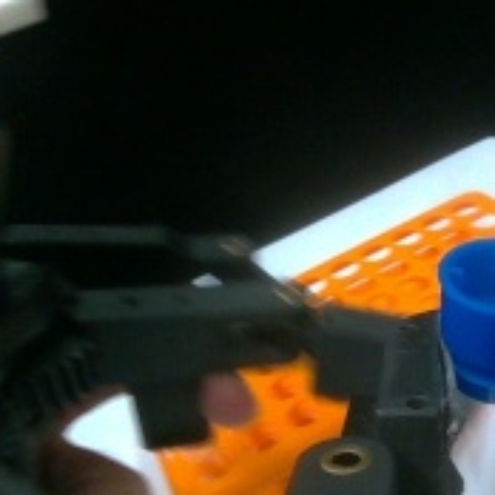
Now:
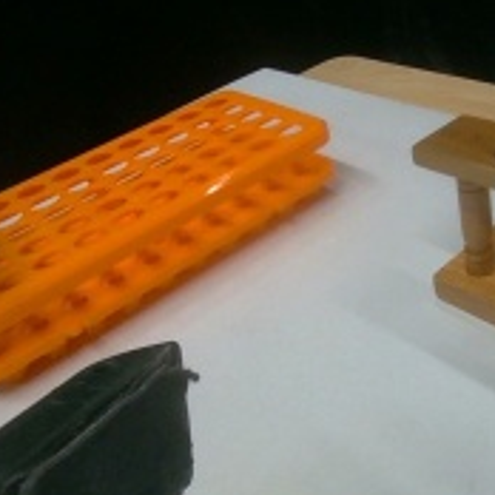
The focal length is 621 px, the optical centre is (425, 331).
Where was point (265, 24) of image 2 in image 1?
[461, 48]
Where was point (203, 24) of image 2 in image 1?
[402, 49]
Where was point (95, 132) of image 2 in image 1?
[291, 154]
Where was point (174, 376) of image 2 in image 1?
on the gripper
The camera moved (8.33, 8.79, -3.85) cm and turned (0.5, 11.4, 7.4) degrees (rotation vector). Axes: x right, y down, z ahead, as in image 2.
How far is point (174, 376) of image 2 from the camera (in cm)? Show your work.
Same point in image 1: it moves with the camera, so can't triangulate
Estimated depth: about 7.9 cm
